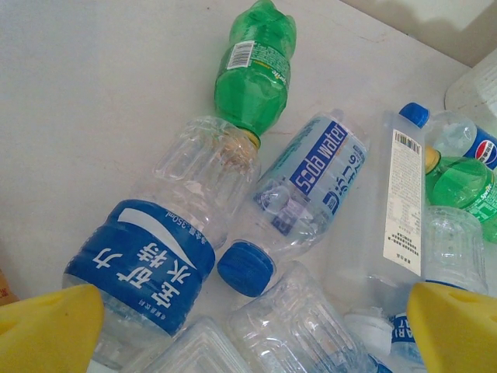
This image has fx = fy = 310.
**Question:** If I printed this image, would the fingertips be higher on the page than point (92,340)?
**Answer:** yes

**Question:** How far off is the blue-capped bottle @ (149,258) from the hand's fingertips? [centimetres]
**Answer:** 6.2

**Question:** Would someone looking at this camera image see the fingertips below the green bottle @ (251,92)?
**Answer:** yes

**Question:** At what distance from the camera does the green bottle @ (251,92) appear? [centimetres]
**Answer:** 22.5

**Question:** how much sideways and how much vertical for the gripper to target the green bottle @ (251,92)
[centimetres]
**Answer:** left 0.1, up 3.6

